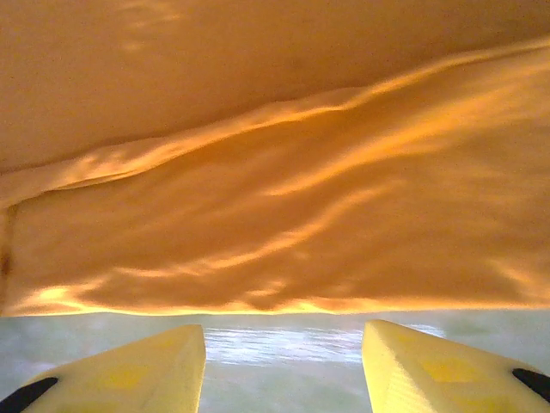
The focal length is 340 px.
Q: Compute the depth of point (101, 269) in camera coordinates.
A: That's 20.7 centimetres.
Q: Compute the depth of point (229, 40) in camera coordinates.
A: That's 18.8 centimetres.
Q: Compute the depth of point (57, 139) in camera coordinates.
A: That's 22.0 centimetres.
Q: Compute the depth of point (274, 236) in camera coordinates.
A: That's 18.8 centimetres.
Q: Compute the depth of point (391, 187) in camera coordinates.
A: That's 17.6 centimetres.
